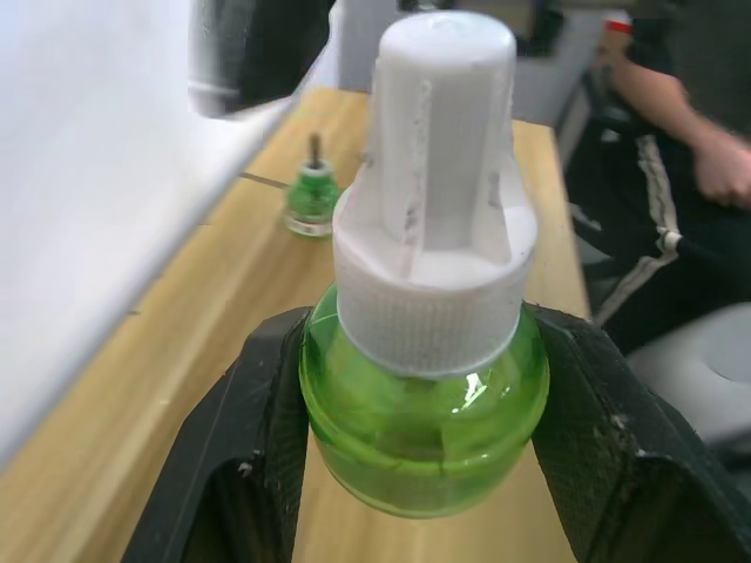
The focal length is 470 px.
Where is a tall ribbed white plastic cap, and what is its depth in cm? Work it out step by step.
Position in the image: (437, 225)
Endpoints: (357, 176), (533, 214)
Size in pixels = √((533 - 357)² + (214 - 176)²) = 180 px
True size ≈ 2.3 cm
Distance from the camera = focal length · true size / size in pixels = 470 · 2.3 / 180 = 6.0 cm
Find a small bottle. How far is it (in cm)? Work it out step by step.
Position in the image: (313, 192)
Endpoints: (296, 182), (337, 190)
Size in pixels = √((337 - 296)² + (190 - 182)²) = 42 px
True size ≈ 3.1 cm
Distance from the camera = focal length · true size / size in pixels = 470 · 3.1 / 42 = 34.7 cm
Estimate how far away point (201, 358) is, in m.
0.266
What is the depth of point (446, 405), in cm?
6.6
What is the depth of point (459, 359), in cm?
6.2
